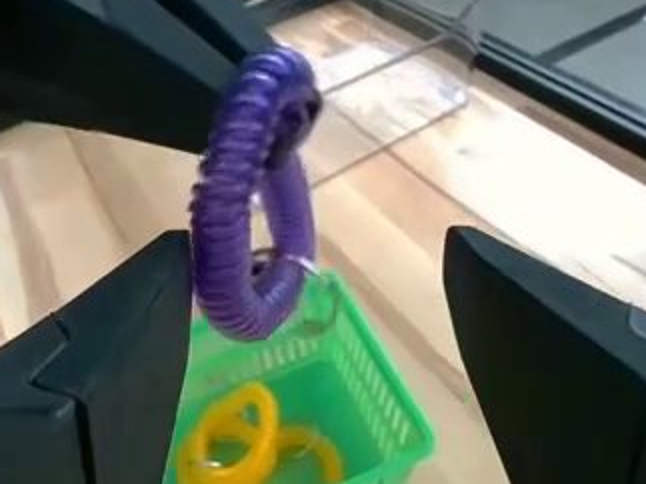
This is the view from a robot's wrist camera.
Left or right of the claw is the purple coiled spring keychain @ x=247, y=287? Left!
